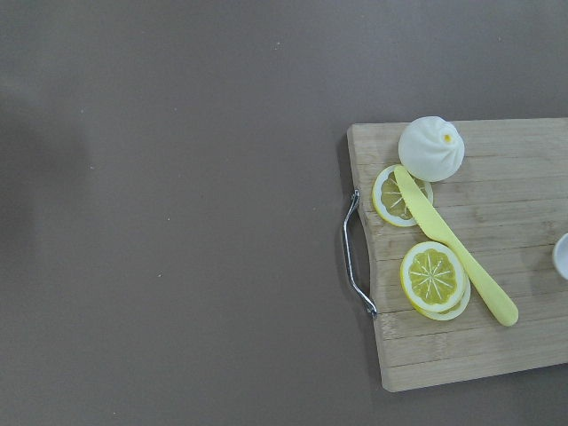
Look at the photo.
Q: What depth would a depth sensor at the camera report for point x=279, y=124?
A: 39.0 cm from the camera.
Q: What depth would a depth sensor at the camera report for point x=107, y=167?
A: 35.6 cm from the camera.
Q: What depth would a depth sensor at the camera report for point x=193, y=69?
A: 38.7 cm from the camera.
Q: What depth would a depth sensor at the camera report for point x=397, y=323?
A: 35.5 cm from the camera.
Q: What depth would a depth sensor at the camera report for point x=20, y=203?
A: 33.8 cm from the camera.
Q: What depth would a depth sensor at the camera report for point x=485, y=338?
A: 36.6 cm from the camera.
